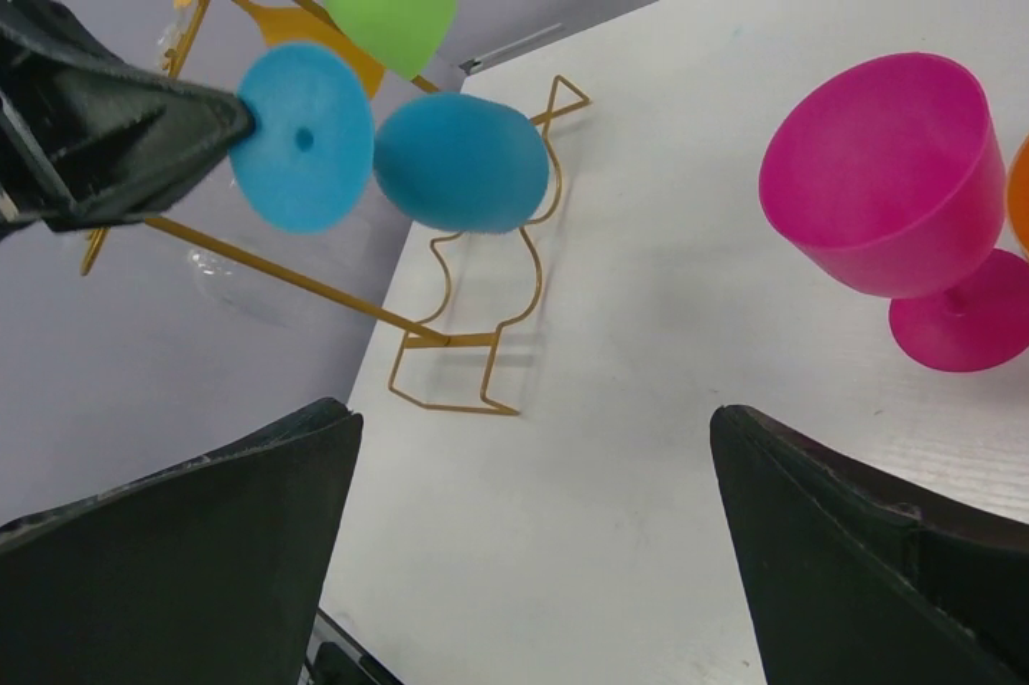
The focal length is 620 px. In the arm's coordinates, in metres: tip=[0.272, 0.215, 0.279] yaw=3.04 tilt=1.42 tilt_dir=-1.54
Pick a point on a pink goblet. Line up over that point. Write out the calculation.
Pink goblet: pixel (884, 164)
Spot straight below the gripper: (892, 558)
Gap right in the image ≈ 0.070 m
Gap up in the image ≈ 0.151 m
Image right, in the arm's axes = (cos(yaw), sin(yaw)) = (cos(3.04), sin(3.04)) = (-0.995, 0.101)
Image up, in the arm's axes = (-sin(yaw), cos(yaw)) = (-0.101, -0.995)
Move = gap right × image right + gap up × image up = 0.070 × (-0.995, 0.101) + 0.151 × (-0.101, -0.995) = (-0.085, -0.143) m
Target = tip + move = (0.272, 0.215) + (-0.085, -0.143) = (0.187, 0.072) m
Distance to move = √((-0.085)² + (-0.143)²) = 0.166 m
Lined up to begin with (within 0.02 m)? 0.166 ≥ 0.02, so no
